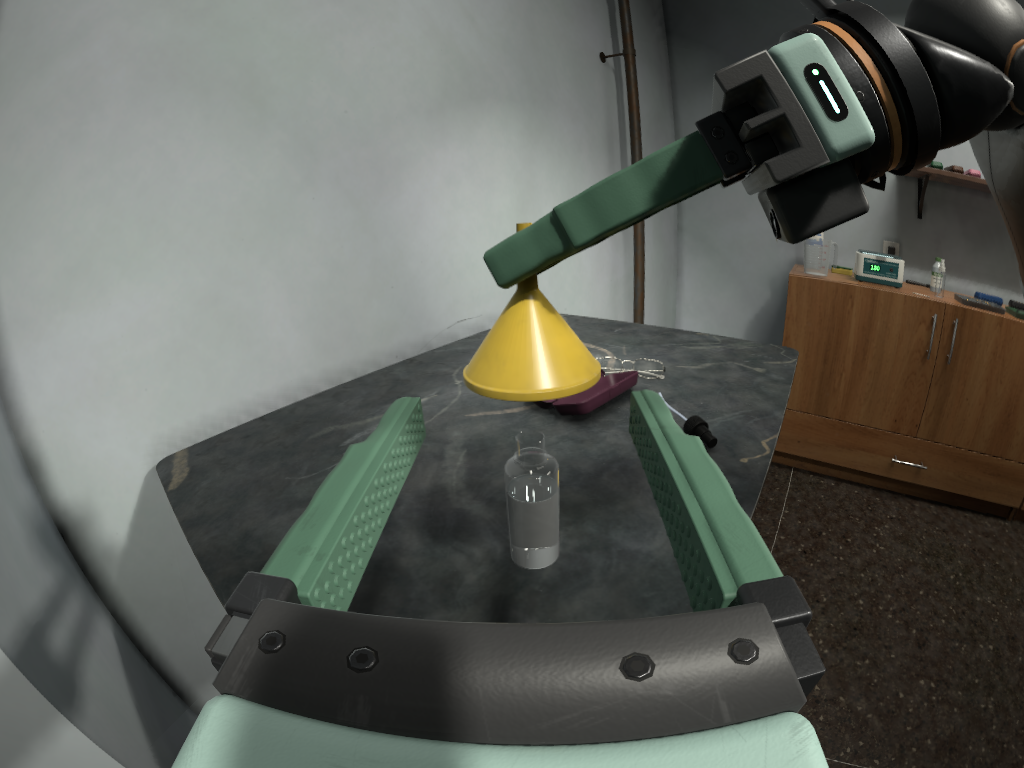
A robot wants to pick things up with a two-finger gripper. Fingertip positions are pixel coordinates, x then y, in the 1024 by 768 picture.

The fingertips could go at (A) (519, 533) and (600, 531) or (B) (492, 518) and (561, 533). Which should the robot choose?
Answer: B

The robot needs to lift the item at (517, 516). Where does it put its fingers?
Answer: [[494, 514], [572, 510]]

